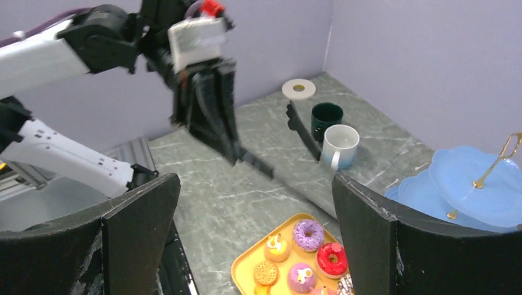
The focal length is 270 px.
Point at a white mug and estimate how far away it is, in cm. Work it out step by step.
Location: (341, 135)
Edge pixels: (323, 145), (355, 149)
Apparent size = sqrt((355 - 323)**2 + (149 - 145)**2) = 32 px
Physical size ~ 8.0 cm
Distance from the camera = focal length * physical size / apparent size = 270 * 8.0 / 32 = 67.5 cm
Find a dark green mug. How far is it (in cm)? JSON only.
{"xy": [327, 112], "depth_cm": 79.6}
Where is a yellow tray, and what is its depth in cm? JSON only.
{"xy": [244, 264], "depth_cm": 56.4}
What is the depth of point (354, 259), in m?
0.113
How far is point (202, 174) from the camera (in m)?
0.740
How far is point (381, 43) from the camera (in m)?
0.780
